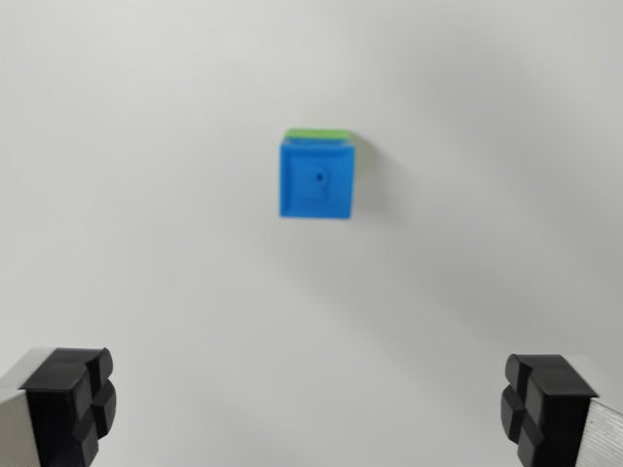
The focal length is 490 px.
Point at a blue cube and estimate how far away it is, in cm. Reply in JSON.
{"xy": [316, 156], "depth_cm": 35.6}
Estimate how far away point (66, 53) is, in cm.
43.4
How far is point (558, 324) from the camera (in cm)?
49.9
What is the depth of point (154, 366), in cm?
51.6
